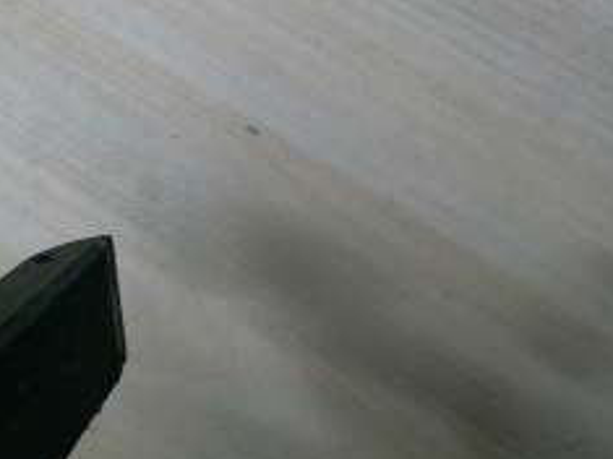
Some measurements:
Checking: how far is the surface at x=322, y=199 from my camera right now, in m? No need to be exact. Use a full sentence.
The z-distance from the camera to the surface at x=322, y=199 is 0.11 m.
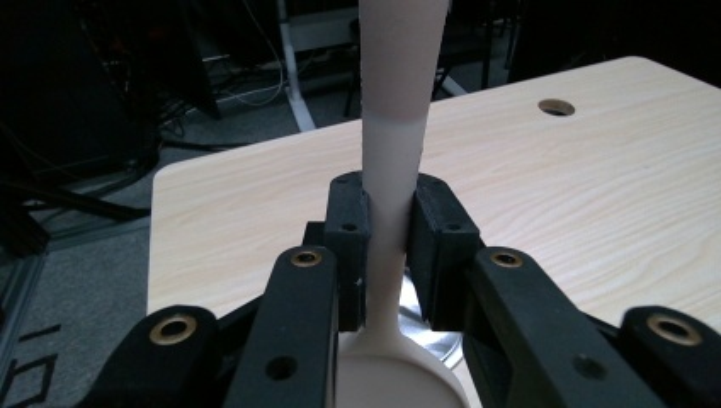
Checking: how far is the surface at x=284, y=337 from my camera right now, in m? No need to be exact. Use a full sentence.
The z-distance from the camera to the surface at x=284, y=337 is 0.05 m.
